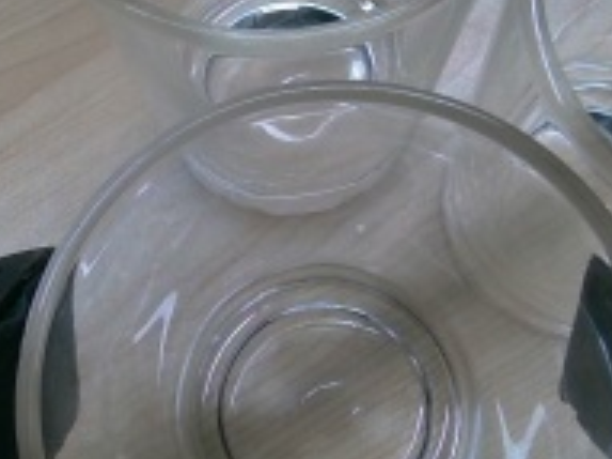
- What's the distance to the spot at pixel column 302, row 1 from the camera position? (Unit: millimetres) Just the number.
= 187
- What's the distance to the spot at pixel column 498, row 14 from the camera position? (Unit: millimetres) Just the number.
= 184
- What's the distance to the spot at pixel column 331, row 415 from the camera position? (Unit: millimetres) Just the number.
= 151
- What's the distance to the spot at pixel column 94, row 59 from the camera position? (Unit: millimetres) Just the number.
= 184
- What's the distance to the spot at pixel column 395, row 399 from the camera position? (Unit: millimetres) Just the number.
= 147
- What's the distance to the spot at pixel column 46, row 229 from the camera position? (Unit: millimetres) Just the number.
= 170
